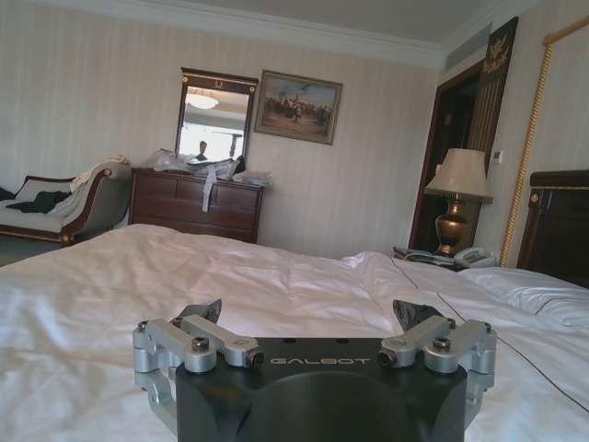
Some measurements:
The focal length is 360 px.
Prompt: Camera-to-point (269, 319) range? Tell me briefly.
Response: Maybe 0.85 m.

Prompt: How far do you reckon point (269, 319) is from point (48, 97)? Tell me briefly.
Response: 3.84 m or so.

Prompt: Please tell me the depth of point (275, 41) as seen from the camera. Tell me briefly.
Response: 3.54 m, roughly.

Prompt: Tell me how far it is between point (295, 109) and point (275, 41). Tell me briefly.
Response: roughly 0.68 m

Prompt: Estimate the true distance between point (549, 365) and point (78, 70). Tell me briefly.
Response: Straight line: 4.21 m.

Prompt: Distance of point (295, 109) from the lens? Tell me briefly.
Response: Close to 3.61 m.

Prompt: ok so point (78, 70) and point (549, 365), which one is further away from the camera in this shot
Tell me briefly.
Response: It would be point (78, 70).

